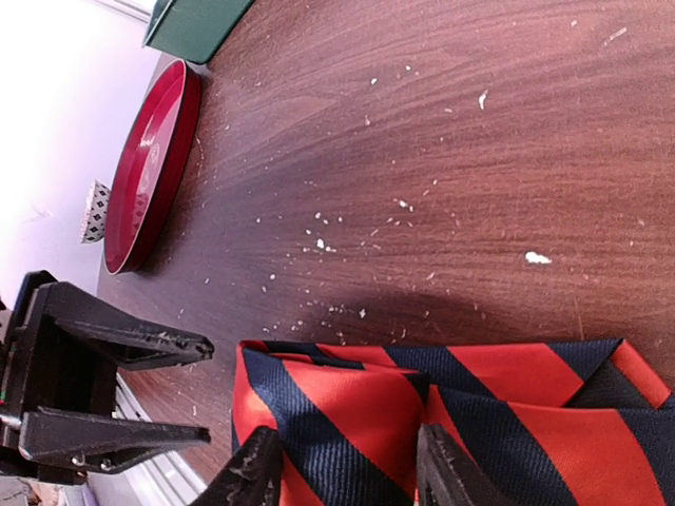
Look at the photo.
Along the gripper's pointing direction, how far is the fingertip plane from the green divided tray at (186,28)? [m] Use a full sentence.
The gripper's remaining advance to be level with the green divided tray at (186,28) is 0.327 meters.
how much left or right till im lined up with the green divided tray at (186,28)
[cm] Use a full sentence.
The sideways correction needed to align the end effector with the green divided tray at (186,28) is 17.5 centimeters left.
